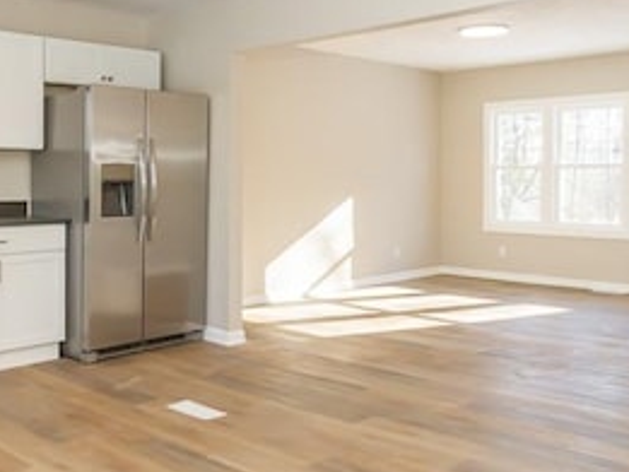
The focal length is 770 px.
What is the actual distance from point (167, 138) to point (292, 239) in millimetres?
2696

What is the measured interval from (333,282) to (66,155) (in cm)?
384

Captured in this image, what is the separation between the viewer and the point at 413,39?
7.32 meters

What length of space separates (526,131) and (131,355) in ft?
18.4

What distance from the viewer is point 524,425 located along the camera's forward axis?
3657 millimetres

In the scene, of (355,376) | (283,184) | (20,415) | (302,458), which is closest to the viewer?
(302,458)

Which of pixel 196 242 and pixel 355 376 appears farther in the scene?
pixel 196 242

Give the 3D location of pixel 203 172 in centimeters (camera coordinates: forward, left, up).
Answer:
(566, 80, 46)

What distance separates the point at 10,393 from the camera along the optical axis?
4.29 m

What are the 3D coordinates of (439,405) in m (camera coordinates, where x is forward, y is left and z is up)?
(4.00, -0.66, -0.89)

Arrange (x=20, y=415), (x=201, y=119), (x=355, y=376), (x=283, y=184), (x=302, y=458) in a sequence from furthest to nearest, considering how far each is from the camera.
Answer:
(x=283, y=184) > (x=201, y=119) > (x=355, y=376) > (x=20, y=415) > (x=302, y=458)

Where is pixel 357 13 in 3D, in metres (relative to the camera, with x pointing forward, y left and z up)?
(4.64, -0.27, 1.33)

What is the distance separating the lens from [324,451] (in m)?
3.33

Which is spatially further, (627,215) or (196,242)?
(627,215)

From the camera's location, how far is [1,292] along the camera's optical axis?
4.81 metres

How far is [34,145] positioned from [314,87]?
3.50m

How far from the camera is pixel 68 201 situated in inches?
202

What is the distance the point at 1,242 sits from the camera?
4.81m

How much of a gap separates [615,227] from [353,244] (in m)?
2.84

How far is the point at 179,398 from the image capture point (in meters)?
4.19

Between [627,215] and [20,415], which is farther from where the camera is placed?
[627,215]

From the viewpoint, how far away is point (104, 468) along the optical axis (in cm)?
314

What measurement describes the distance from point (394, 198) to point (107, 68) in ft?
14.2
